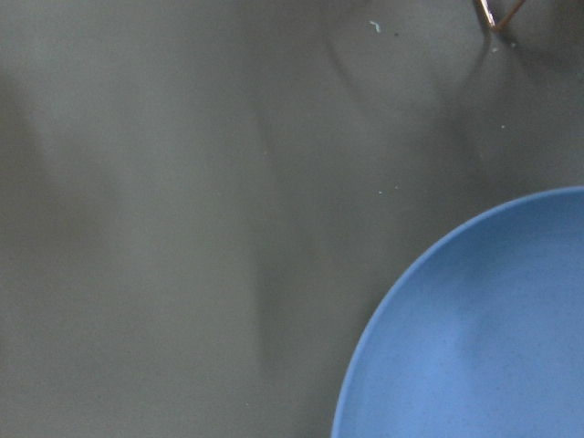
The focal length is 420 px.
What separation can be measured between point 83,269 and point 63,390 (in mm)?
53

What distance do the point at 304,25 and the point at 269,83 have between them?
0.036 metres

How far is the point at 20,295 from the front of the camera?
0.639 feet

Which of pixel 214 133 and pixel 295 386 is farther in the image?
pixel 214 133

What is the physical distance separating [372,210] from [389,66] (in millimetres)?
74

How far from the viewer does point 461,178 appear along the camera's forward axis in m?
0.201

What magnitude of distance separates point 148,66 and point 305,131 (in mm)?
86

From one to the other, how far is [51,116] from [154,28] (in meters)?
0.068

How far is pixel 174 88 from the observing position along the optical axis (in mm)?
211

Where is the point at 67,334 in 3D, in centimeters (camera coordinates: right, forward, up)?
(-10.2, 19.1, -5.1)

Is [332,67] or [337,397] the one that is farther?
[332,67]

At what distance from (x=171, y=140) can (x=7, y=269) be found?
0.096m

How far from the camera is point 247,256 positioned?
0.196 metres

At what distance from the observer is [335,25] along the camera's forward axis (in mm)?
216

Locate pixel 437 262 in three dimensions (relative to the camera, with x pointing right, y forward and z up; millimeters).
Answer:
(59, 172, -16)

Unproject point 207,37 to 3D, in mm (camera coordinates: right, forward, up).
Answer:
(-43, 216, 94)

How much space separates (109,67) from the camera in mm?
214

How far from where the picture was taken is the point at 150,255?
197 millimetres

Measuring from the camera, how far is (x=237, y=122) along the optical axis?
208 mm

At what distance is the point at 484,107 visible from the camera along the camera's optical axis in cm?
20.7

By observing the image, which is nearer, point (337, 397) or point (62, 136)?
point (337, 397)
